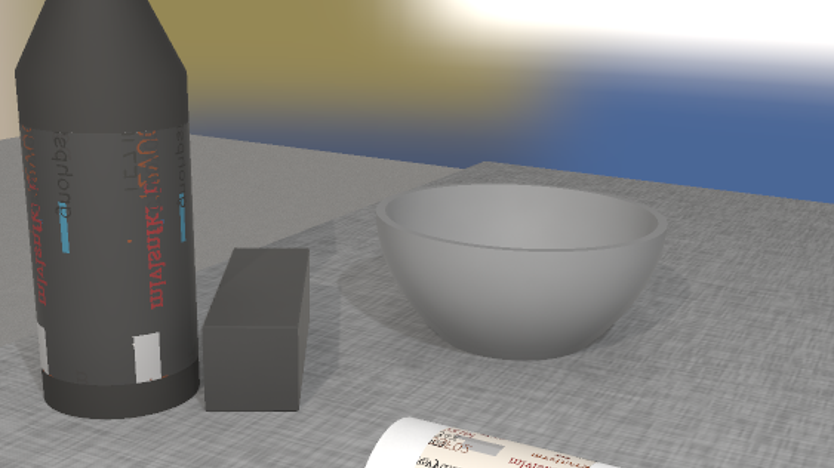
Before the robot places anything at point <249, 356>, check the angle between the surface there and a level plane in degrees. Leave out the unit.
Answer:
90
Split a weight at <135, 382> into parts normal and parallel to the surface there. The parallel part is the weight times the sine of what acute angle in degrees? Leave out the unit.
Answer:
89
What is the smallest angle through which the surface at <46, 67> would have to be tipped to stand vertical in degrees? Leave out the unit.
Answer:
27
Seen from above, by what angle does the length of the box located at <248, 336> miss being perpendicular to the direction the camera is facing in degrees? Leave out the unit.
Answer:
87
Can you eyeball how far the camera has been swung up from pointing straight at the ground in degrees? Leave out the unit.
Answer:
75
